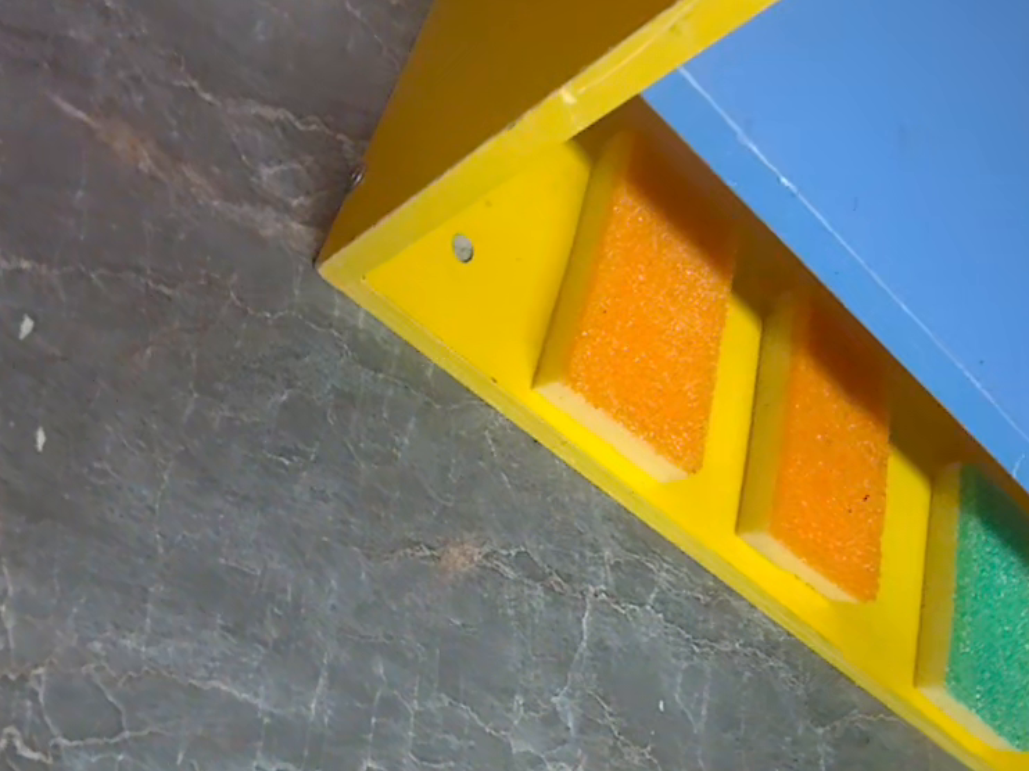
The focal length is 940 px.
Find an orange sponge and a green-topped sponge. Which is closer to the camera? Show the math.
Orange sponge: at (635, 334), depth ≈ 34.8 cm
Green-topped sponge: at (976, 617), depth ≈ 44.4 cm
Compare the depths: 34.8 < 44.4
Answer: orange sponge
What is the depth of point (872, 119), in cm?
24.6
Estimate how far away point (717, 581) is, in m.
0.396
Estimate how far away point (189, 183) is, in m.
0.294
